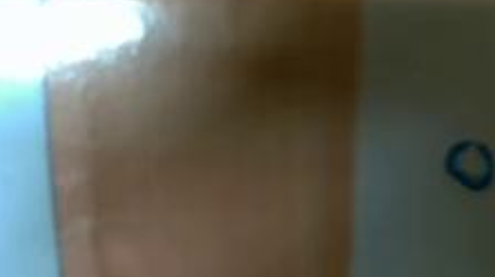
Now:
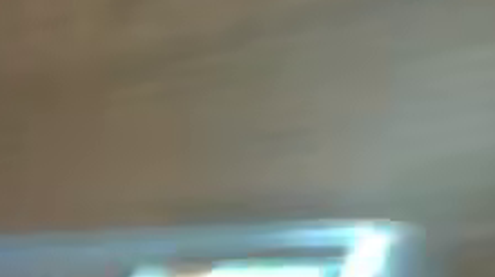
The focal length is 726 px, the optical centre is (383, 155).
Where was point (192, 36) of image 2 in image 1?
out of view
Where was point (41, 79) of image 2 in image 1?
out of view
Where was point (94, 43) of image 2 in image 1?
out of view
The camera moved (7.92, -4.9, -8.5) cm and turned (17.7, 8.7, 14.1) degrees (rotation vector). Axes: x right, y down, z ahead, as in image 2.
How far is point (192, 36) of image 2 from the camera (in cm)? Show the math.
In image 1: out of view, so can't triangulate
Depth: about 34.7 cm
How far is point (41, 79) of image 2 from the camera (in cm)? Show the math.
In image 1: out of view, so can't triangulate
Depth: about 35.0 cm
